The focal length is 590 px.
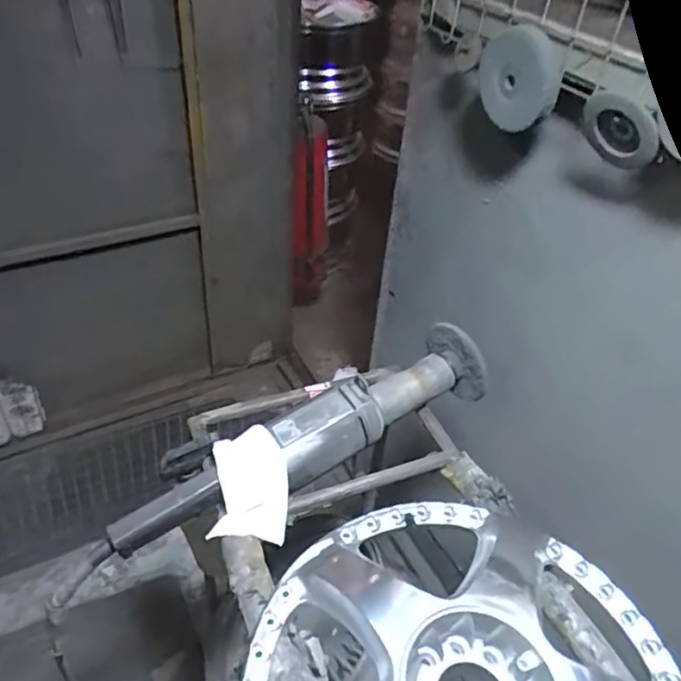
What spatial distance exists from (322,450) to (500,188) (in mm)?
462

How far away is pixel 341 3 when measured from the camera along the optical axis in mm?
1819

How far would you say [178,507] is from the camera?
0.672 m

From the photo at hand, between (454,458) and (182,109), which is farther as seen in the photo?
(182,109)

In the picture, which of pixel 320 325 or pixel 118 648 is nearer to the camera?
pixel 118 648

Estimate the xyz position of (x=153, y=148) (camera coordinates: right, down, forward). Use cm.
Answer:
(-45.1, -46.3, 143.6)

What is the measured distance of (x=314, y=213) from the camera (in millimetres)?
1603

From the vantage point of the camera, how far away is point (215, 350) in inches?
67.24

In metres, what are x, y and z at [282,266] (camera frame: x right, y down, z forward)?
(-0.162, -0.205, 1.652)

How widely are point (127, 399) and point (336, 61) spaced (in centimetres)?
114.8

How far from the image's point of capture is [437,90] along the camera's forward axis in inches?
35.65

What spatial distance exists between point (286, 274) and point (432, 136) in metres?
0.801

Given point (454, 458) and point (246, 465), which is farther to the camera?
point (454, 458)

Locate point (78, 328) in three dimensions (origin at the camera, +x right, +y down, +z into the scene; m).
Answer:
(-0.674, -0.030, 1.531)

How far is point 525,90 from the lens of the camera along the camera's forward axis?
701mm

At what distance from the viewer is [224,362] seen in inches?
68.41

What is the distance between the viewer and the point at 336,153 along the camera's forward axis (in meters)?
1.950

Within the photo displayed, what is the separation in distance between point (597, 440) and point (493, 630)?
325 millimetres

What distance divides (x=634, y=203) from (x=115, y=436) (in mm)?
1395

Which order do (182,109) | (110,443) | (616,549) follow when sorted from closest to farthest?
(616,549) → (182,109) → (110,443)

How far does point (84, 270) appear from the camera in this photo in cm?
140.8

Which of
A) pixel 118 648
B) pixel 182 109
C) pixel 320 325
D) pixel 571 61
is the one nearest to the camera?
pixel 571 61

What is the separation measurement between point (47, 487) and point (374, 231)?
136.5 cm
